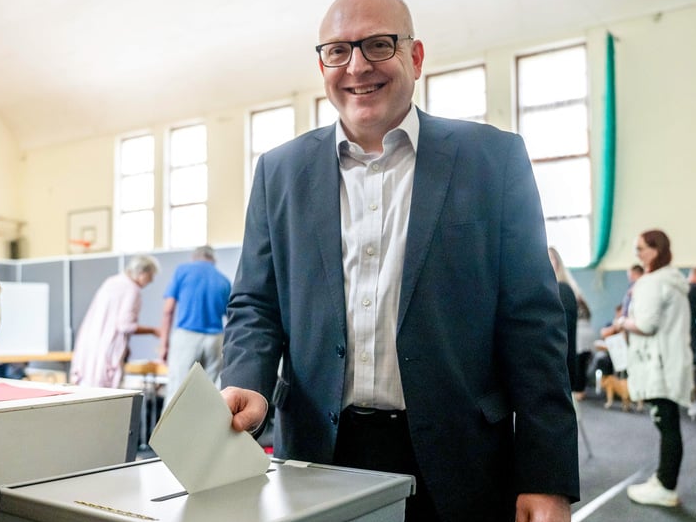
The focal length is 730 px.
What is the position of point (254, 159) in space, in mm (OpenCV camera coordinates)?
(-1228, -1328, 9523)

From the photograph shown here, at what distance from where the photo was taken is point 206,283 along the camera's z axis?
183 inches

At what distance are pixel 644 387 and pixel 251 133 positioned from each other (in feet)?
23.0

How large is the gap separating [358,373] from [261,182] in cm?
40

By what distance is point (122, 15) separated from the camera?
8120 millimetres

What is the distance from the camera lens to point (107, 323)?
188 inches

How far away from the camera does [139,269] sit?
16.2 feet

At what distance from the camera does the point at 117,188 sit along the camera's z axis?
34.8ft

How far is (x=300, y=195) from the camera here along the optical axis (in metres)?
1.22

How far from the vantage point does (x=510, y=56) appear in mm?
7912

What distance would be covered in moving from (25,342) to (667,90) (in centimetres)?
644

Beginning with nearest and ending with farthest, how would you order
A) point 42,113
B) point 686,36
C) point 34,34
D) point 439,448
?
point 439,448
point 686,36
point 34,34
point 42,113

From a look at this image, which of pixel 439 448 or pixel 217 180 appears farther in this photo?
pixel 217 180

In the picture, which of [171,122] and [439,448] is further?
[171,122]

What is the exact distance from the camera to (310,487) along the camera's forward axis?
0.77 meters

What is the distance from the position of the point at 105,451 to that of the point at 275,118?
27.9ft

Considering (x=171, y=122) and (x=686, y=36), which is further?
(x=171, y=122)

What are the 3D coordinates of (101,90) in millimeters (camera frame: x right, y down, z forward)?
(-3372, -2332, 9840)

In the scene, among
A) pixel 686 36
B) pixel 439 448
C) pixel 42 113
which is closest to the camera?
pixel 439 448

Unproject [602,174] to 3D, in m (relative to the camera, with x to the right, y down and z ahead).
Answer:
(2.49, -0.85, 7.35)

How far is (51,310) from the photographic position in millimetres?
7585

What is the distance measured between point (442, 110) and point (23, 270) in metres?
5.08

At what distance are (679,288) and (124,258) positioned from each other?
5065mm
